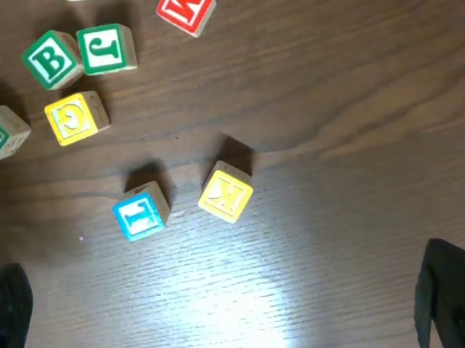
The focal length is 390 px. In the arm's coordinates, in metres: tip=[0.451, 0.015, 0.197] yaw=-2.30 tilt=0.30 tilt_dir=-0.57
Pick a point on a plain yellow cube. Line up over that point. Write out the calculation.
Plain yellow cube: pixel (228, 192)
Where the gripper would land: (227, 153)
Offset right in the picture ≈ 0.002 m
Offset up in the picture ≈ -0.023 m
Picture right, in the arm's axes = (cos(yaw), sin(yaw)) = (cos(-2.30), sin(-2.30)) = (-0.666, -0.746)
Picture up, in the arm's axes = (-sin(yaw), cos(yaw)) = (0.746, -0.666)
Move = offset right · picture right + offset up · picture up = 0.002 · (-0.666, -0.746) + (-0.023) · (0.746, -0.666) = (-0.018, 0.014) m
Target = tip + move = (0.451, 0.015) + (-0.018, 0.014) = (0.433, 0.029) m
Distance to move = √((-0.018)² + 0.014²) = 0.023 m
Lined up before the move (within 0.02 m)? 0.023 ≥ 0.02, so no
